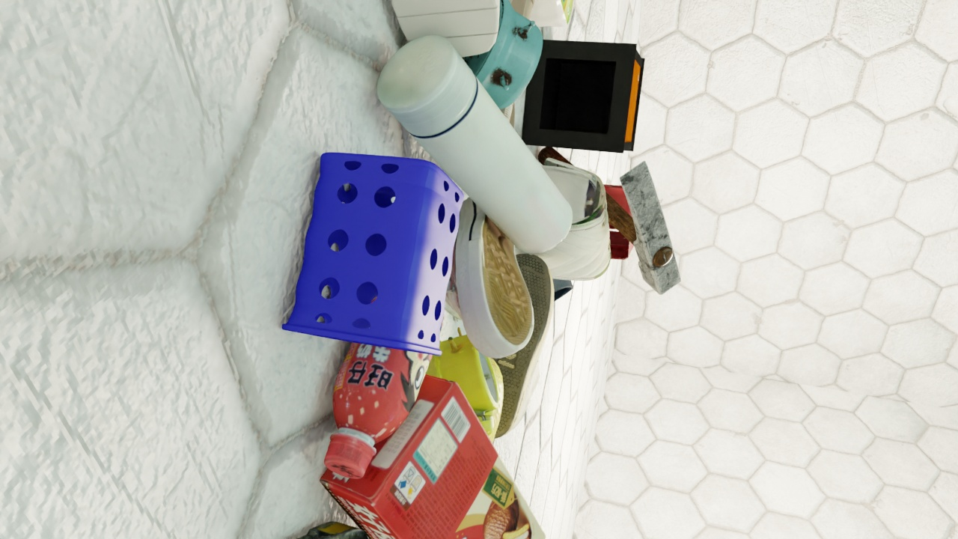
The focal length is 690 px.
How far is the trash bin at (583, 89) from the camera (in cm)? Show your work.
Edge pixels: (525, 96), (639, 96)
Actual span ≈ 16.6 cm
Span in the image = 639 − 525 = 114 px
Distance from the camera = focal length × actual span / span in the image = 690 × 16.6 / 114 = 100.5 cm
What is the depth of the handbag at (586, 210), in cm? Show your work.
Edge pixels: (577, 167), (571, 280)
Actual span ≈ 15.1 cm
Span in the image = √((577 − 571)² + (280 − 167)²) = 113 px
Distance from the camera = focal length × actual span / span in the image = 690 × 15.1 / 113 = 92.2 cm
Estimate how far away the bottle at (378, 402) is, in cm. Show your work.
Edge pixels: (390, 348), (343, 476)
Actual span ≈ 10.0 cm
Span in the image = √((390 − 343)² + (476 − 348)²) = 136 px
Distance from the camera = focal length × actual span / span in the image = 690 × 10.0 / 136 = 50.7 cm
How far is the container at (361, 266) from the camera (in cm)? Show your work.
Edge pixels: (390, 156), (360, 343)
Actual span ≈ 12.3 cm
Span in the image = √((390 − 360)² + (343 − 156)²) = 189 px
Distance from the camera = focal length × actual span / span in the image = 690 × 12.3 / 189 = 44.9 cm
